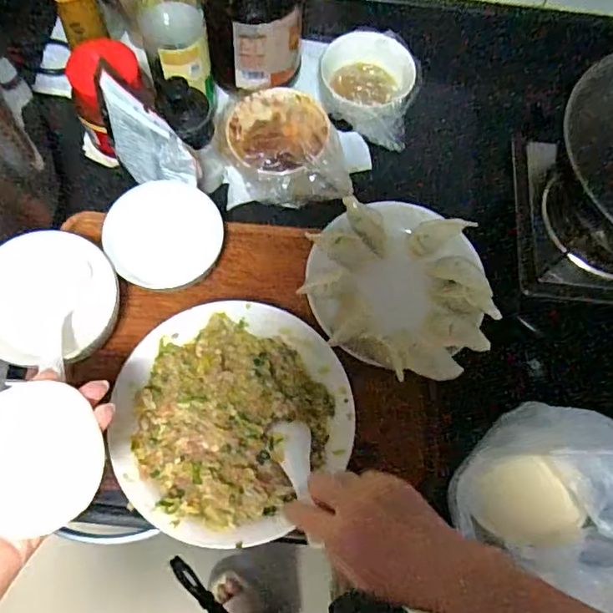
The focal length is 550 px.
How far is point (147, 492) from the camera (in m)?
0.47
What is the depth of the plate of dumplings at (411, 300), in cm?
56.1
